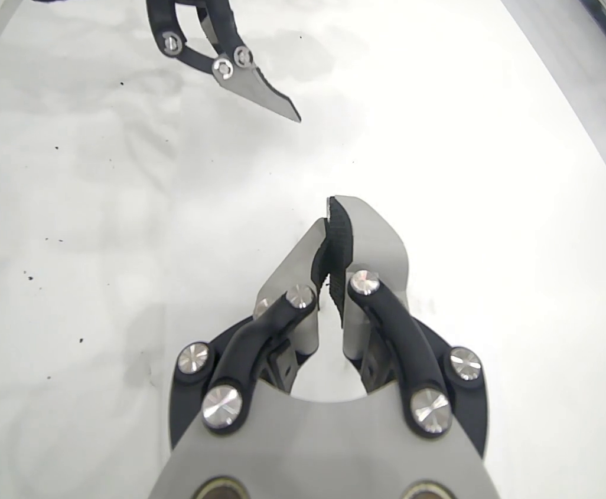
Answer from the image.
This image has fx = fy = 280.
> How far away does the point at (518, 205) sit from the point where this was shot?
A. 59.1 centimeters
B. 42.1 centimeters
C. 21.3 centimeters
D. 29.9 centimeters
C. 21.3 centimeters
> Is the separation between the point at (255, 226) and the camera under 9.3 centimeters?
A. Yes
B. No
B. No
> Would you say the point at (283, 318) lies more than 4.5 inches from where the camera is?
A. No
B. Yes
A. No
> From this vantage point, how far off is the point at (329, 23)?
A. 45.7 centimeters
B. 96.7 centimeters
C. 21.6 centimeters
C. 21.6 centimeters
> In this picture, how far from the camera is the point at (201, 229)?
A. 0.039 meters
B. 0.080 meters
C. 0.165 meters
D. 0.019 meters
C. 0.165 meters
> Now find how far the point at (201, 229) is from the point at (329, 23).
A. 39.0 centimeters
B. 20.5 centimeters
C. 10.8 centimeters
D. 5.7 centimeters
B. 20.5 centimeters
